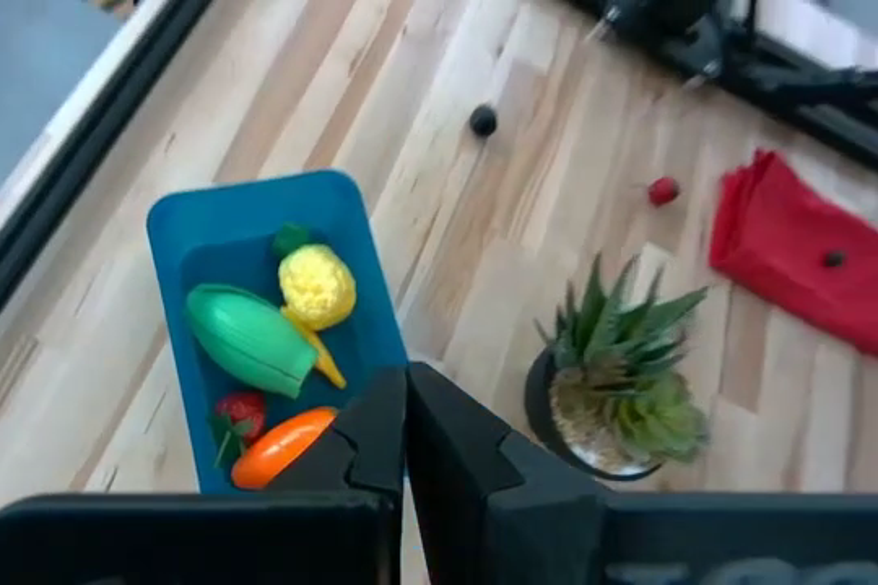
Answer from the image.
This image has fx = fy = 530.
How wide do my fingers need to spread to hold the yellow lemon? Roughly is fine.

~46 mm.

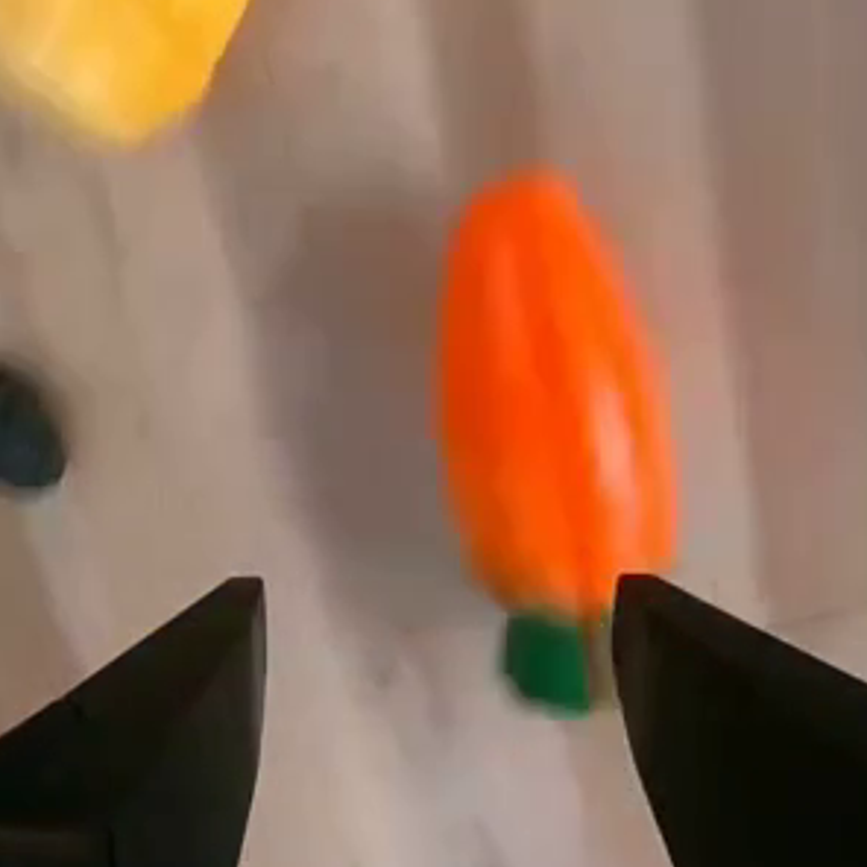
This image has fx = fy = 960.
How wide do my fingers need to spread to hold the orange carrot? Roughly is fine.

~38 mm.

